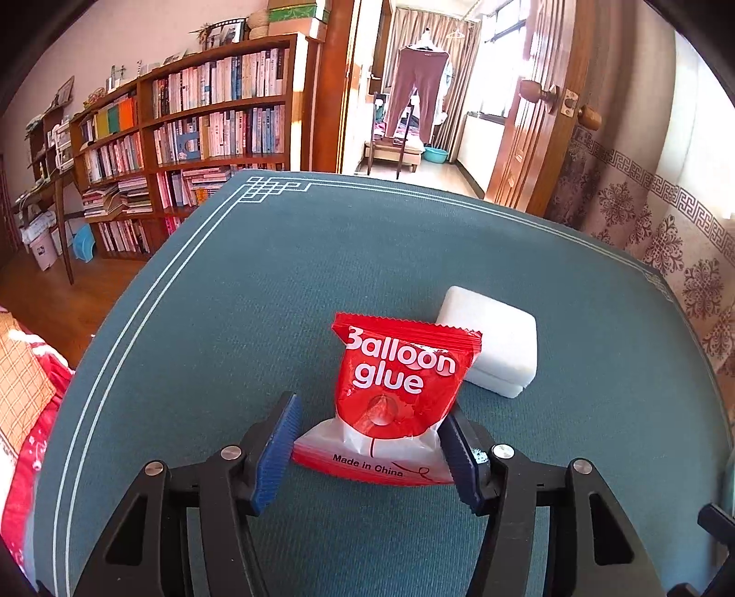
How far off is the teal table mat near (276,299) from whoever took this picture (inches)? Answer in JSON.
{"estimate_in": 7.0}
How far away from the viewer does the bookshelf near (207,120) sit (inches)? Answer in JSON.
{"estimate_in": 32.5}
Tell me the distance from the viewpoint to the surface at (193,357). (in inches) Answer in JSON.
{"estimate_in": 5.6}
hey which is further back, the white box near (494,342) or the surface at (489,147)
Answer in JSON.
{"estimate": "surface at (489,147)"}
